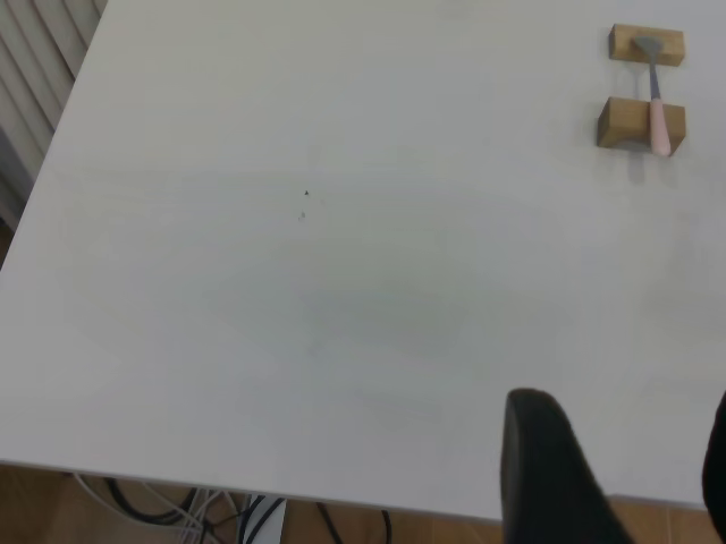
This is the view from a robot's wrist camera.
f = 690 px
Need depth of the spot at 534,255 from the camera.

Roughly 53.3 cm.

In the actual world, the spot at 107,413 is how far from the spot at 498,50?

Roughly 44.6 cm.

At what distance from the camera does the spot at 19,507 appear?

Roughly 119.5 cm.

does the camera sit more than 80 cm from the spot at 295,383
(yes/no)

No.

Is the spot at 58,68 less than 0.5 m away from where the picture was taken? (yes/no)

No.

